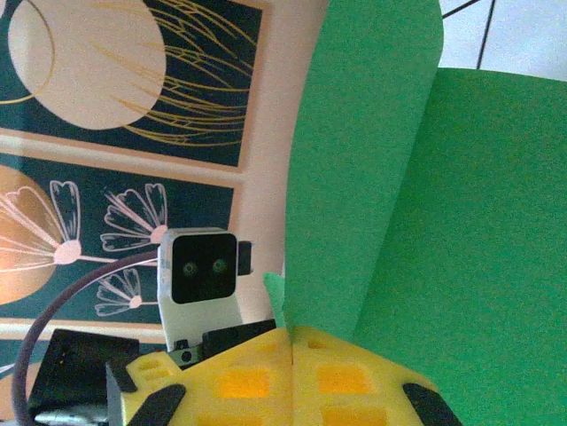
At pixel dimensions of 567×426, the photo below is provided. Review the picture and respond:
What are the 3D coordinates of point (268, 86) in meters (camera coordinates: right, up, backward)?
(-0.028, 0.258, -0.693)

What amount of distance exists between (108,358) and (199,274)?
9.6 centimetres

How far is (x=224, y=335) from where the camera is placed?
208 mm

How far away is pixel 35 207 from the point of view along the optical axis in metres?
0.634

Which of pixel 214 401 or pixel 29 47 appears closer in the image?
pixel 214 401

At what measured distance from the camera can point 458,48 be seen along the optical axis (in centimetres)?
29.5

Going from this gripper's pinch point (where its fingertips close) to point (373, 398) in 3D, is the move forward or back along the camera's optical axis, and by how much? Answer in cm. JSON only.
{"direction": "back", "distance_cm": 3.4}

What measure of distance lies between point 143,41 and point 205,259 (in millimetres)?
587

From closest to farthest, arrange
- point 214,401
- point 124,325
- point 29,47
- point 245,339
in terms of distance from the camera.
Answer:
point 214,401 → point 245,339 → point 29,47 → point 124,325

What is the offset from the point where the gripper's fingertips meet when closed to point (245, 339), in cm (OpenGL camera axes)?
(-2.5, -4.1, -12.1)

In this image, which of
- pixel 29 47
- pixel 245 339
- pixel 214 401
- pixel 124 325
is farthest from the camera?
pixel 124 325

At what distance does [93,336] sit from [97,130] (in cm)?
51.0

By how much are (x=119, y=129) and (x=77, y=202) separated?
0.158 meters

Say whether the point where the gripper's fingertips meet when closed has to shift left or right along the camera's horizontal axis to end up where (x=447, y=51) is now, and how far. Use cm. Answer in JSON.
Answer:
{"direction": "right", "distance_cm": 14.5}

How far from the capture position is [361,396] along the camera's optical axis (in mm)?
60

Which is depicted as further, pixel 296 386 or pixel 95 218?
pixel 95 218

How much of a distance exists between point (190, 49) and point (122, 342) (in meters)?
0.574

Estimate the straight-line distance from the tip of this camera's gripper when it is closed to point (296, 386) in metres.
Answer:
0.031

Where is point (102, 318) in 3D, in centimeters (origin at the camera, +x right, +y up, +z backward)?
(-35.9, -20.1, -68.9)

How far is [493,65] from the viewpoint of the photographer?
25.9 centimetres

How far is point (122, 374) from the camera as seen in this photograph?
14.7 cm

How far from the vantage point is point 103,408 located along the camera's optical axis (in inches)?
8.85

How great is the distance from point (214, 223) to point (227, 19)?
15.50 inches

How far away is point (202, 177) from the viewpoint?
697 mm

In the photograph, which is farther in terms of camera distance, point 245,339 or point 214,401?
point 245,339

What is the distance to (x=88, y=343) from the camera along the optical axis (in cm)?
23.8

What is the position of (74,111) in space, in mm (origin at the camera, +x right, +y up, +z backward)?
(-377, 190, -628)
